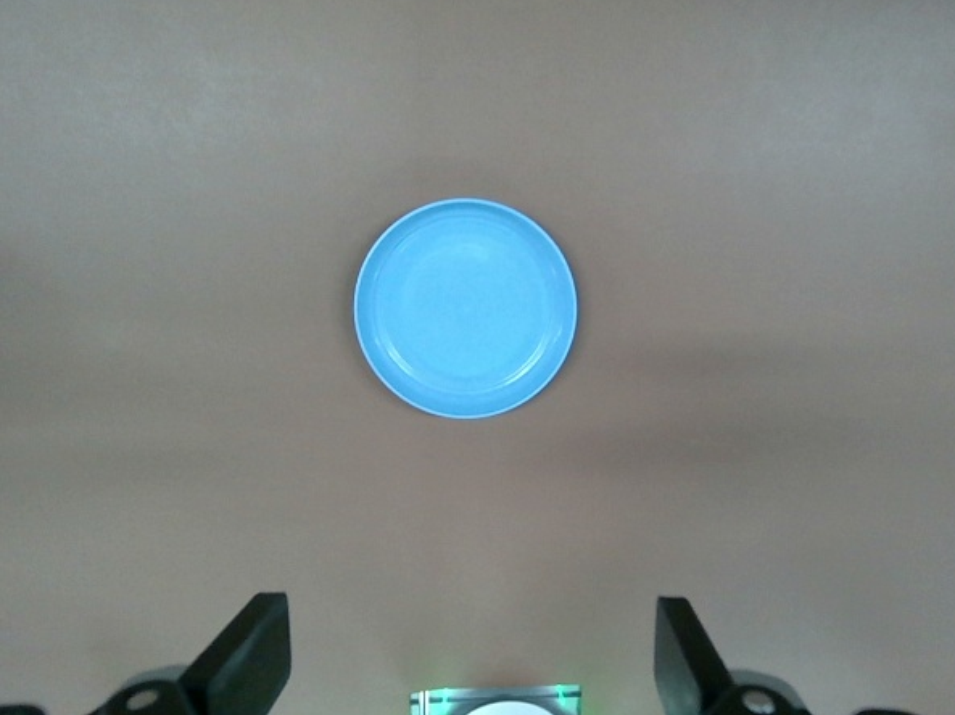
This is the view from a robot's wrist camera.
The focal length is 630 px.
Input: Still short of the plate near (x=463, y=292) after the jaws advance 20 centimeters straight ahead? (Y/N)
Output: Y.
Input: How big is the sideways gap from the hand to the plate, and which way?
Output: 3.7 centimeters to the left.
